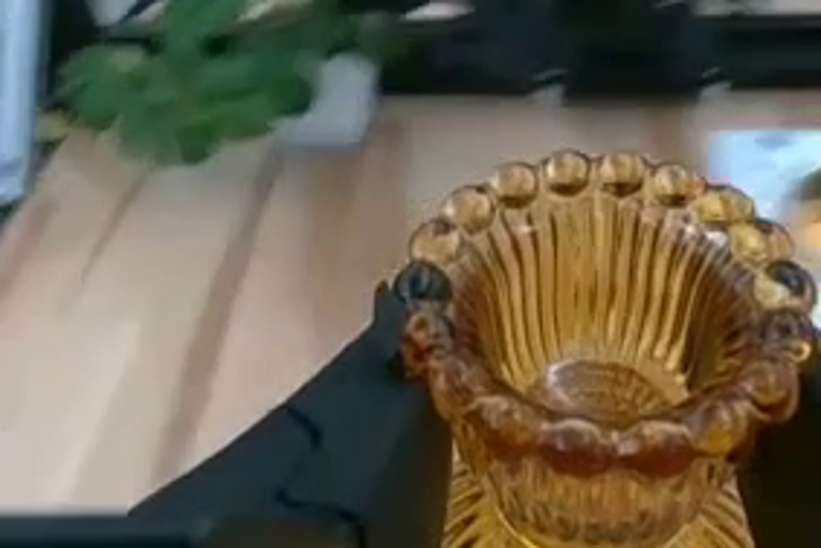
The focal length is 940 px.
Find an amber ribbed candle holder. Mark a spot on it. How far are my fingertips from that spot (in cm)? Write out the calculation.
Where the fingertips would meet: pixel (593, 331), depth ≈ 10.9 cm
Amber ribbed candle holder: pixel (610, 340), depth ≈ 10.4 cm
Ahead = object depth - fingertip depth = 10.4 - 10.9 = -0.5 cm
Right of the fingertips ≈ 0.1 cm
Down from the fingertips ≈ 0.0 cm
Total distance = √(ahead² + right² + down²) = √((-0.5)² + 0.1² + 0.0²) = 0.5 cm
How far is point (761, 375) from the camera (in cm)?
8.3
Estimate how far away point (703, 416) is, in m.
0.081
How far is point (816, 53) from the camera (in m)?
0.615
